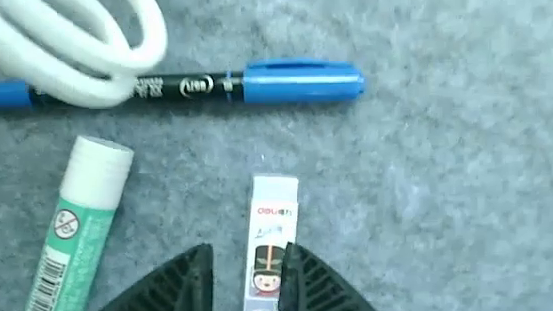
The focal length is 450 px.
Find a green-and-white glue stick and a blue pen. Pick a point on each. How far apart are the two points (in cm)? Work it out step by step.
Green-and-white glue stick: pixel (74, 248), depth ~ 15.1 cm
Blue pen: pixel (204, 87), depth ~ 15.3 cm
Gap across the image ~ 6.9 cm
Depth gap = 15.3 - 15.1 = 0.2 cm
Straight-line distance = sqrt(gap across the image**2 + depth gap**2) = sqrt(6.9**2 + 0.2**2) = 6.9 cm
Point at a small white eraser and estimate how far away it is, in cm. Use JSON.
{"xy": [268, 234], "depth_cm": 15.0}
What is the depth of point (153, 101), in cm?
15.7
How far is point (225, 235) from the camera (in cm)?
16.7
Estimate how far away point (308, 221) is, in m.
0.165
